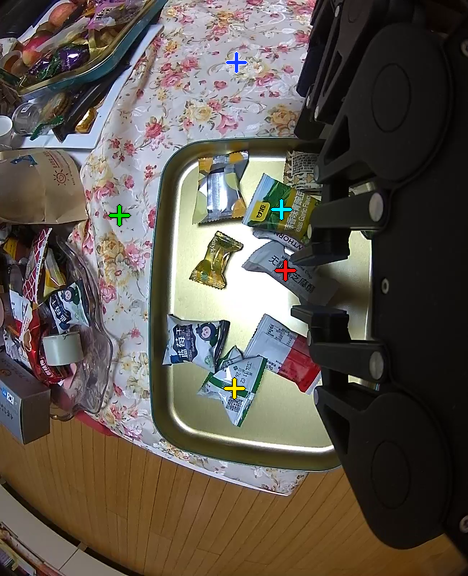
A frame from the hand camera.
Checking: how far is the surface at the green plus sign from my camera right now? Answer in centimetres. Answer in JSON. {"answer_cm": 25.3}
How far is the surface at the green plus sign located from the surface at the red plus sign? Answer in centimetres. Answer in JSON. {"answer_cm": 17.5}
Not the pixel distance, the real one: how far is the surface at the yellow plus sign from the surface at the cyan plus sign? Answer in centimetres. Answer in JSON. {"answer_cm": 15.3}
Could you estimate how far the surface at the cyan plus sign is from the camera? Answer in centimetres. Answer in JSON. {"answer_cm": 21.0}
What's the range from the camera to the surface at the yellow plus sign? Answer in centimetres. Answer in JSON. {"answer_cm": 21.2}
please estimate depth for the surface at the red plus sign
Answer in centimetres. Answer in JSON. {"answer_cm": 21.6}
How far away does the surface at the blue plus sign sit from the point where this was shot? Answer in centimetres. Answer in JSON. {"answer_cm": 23.6}
